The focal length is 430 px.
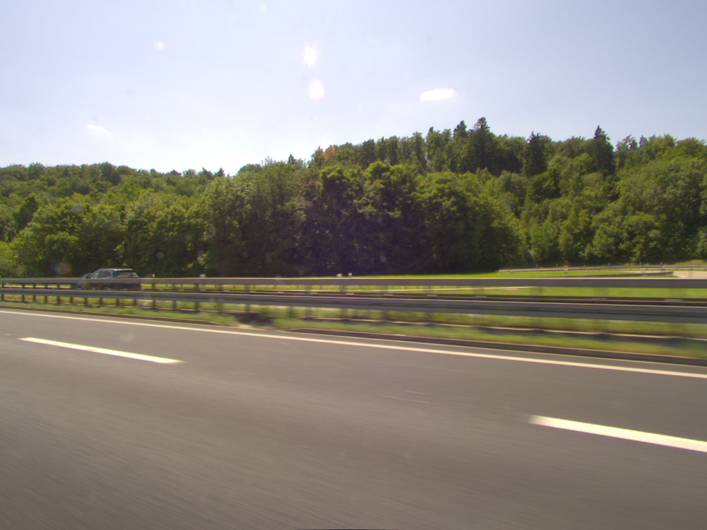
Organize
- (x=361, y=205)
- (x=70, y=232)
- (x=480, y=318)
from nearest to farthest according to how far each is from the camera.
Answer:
1. (x=480, y=318)
2. (x=361, y=205)
3. (x=70, y=232)

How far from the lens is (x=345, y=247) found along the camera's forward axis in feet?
175

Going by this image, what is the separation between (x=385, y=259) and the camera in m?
56.3

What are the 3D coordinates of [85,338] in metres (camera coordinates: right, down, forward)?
(-6.55, 1.72, 10.43)

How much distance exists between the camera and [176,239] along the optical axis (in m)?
59.7

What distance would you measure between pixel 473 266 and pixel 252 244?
31838 mm

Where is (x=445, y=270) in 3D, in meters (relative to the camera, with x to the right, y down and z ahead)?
(12.81, 0.67, 60.95)

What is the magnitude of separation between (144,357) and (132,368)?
0.93 metres

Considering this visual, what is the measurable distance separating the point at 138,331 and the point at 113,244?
69.7 meters

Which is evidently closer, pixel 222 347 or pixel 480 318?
pixel 222 347

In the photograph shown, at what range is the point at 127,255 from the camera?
6874cm

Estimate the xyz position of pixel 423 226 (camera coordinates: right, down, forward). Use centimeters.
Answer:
(930, -500, 5835)

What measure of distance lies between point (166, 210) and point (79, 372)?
60.3m

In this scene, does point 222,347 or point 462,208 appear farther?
point 462,208

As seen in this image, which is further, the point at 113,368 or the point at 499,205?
the point at 499,205

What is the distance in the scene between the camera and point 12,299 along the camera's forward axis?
24786 mm

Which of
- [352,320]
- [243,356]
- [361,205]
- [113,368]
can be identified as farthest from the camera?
[361,205]

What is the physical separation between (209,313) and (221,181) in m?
47.3

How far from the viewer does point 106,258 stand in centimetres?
7170

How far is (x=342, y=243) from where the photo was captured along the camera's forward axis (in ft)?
175

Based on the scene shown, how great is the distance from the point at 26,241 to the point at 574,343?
84986 mm

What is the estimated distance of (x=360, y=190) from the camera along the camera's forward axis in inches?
2304

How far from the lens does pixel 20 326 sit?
13.0 meters
